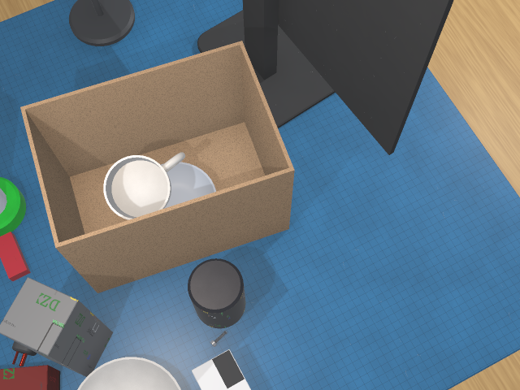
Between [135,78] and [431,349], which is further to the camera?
[431,349]

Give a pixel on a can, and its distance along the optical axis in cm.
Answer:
(217, 292), 90.6 cm

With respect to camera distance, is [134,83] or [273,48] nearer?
[134,83]

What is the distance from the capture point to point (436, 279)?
3.356 ft

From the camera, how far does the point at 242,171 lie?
42.83 inches

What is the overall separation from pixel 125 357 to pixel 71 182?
0.946 ft

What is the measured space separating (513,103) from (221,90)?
1109 mm

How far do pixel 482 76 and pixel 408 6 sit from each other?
126.1 centimetres

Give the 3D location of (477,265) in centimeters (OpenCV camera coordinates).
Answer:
(32.3, 10.5, 103.0)

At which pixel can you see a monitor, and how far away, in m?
[343, 49], 0.886 m

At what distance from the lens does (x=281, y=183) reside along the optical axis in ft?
2.869

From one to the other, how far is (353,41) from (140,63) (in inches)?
17.63

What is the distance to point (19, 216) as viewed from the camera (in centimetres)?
104.4

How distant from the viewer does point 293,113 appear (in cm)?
111.8

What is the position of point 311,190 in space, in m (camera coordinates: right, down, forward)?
(0.080, -0.007, 1.078)

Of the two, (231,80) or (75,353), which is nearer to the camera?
(75,353)

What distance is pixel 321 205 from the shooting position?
42.06 inches

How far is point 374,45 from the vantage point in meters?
0.808

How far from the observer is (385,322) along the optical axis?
99.9cm
